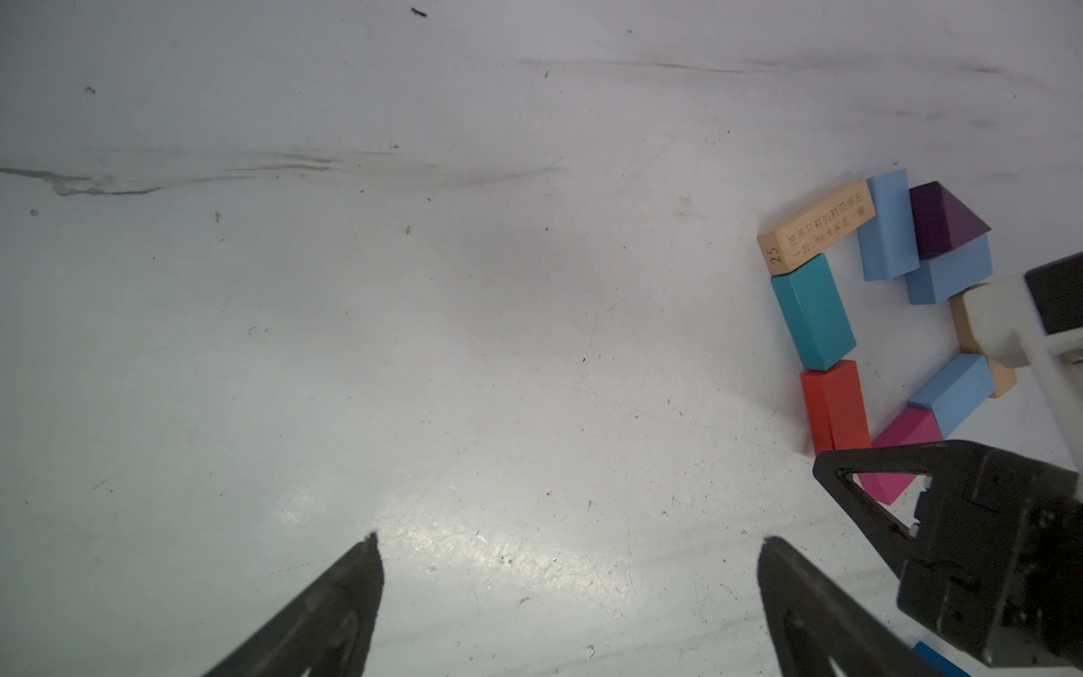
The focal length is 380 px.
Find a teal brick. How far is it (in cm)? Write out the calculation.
Pixel: (806, 290)
Opposite edges: (797, 268), (834, 363)
Size in the image = √((834 − 797)² + (363 − 268)²) = 102 px
Real size ≈ 5.9 cm
Depth = focal length × real size / size in the image = 380 × 5.9 / 102 = 22.0 cm
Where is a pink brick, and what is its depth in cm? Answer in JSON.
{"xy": [915, 429], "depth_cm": 24.6}
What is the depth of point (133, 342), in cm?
14.7
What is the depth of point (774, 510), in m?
0.24
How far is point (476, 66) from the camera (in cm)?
17.6
